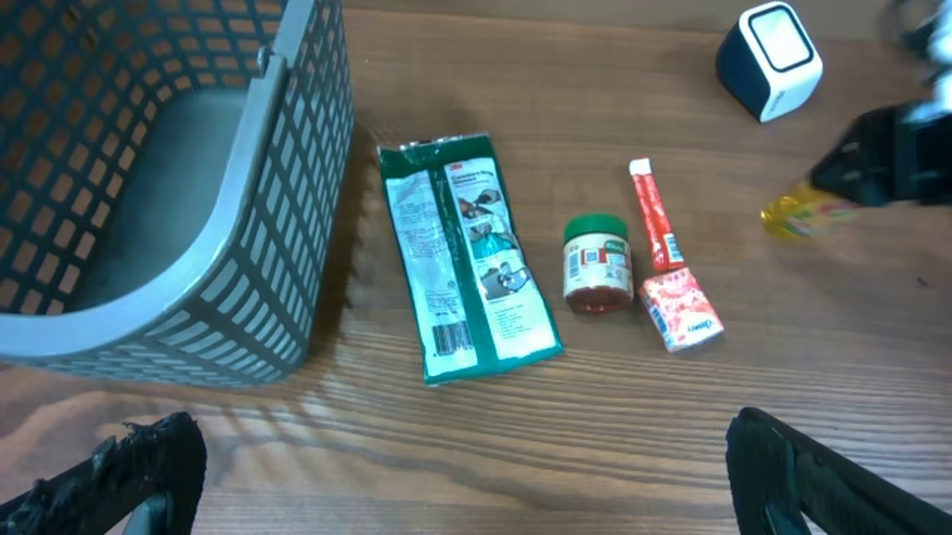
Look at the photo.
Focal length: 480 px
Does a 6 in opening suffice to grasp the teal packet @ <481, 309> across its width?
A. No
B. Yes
B
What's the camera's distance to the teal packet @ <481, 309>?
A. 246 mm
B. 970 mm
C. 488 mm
C
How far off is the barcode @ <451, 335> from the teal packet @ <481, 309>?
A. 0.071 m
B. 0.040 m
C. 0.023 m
B
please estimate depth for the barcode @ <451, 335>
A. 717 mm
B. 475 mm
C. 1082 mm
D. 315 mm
B
